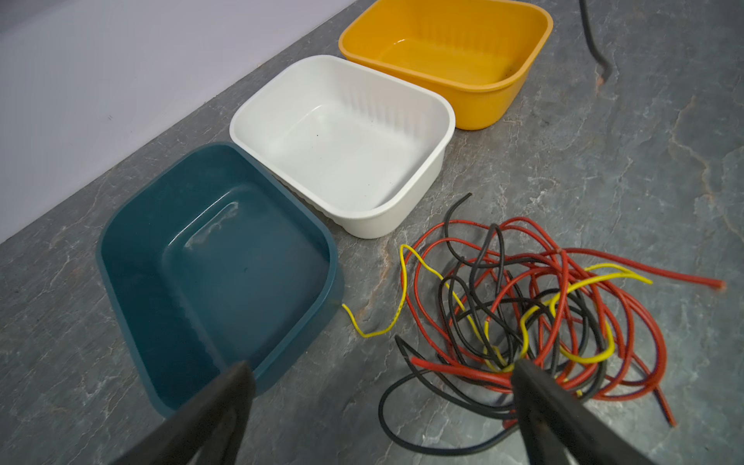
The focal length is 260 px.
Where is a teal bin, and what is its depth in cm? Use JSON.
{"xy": [218, 257], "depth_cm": 30.0}
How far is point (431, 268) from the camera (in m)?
0.252
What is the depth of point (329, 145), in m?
0.353
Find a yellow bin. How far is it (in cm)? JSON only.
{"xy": [461, 47], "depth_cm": 39.2}
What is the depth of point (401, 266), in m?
0.250
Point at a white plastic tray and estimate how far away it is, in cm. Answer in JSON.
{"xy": [347, 131], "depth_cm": 36.1}
